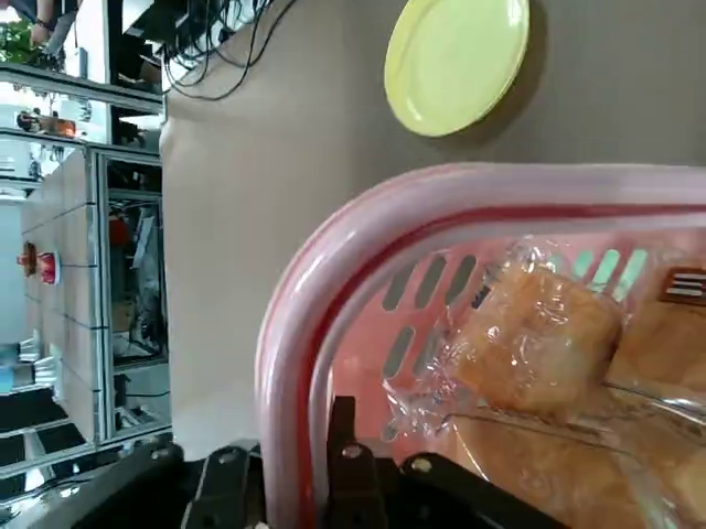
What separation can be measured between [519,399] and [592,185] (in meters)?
0.198

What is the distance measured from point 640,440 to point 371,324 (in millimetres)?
171

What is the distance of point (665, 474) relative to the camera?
0.748 ft

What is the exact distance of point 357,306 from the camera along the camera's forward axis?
8.7cm

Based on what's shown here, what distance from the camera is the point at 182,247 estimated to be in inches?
42.56

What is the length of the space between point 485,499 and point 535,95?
414mm

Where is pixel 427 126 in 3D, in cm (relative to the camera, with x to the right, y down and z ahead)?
(8.5, -16.4, 49.7)

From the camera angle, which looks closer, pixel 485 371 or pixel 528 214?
pixel 528 214

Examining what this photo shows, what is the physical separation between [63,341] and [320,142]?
1936 mm

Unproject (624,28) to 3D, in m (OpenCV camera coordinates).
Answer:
(0.226, -0.199, 0.354)

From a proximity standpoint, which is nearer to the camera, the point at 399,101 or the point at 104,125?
the point at 399,101

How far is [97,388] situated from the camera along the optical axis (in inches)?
64.41

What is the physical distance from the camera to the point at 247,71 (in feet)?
2.683

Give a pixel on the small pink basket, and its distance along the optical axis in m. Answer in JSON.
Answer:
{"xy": [387, 220], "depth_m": 0.081}

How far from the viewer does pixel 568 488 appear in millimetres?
228

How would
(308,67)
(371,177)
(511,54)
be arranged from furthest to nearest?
1. (308,67)
2. (371,177)
3. (511,54)

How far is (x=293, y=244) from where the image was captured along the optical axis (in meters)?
0.717

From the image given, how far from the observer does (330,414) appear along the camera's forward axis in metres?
0.132
